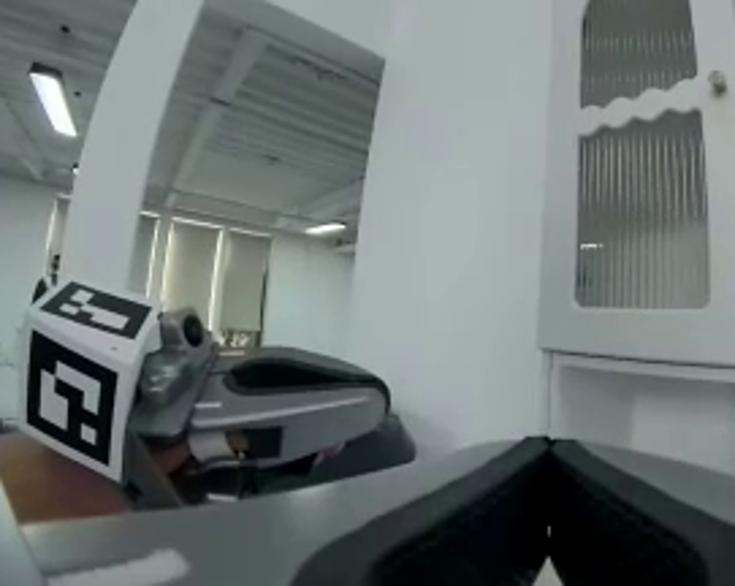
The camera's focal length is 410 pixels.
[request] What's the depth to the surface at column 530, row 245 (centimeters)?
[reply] That's 83.9 cm.
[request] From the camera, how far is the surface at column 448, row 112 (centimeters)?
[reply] About 118.7 cm from the camera.
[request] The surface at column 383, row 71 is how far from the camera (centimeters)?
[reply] Approximately 177.2 cm.
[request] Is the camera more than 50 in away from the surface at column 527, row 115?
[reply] no
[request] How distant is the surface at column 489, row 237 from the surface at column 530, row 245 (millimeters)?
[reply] 140 mm
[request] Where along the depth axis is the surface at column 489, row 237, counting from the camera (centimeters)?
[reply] It's roughly 96.3 cm from the lens.
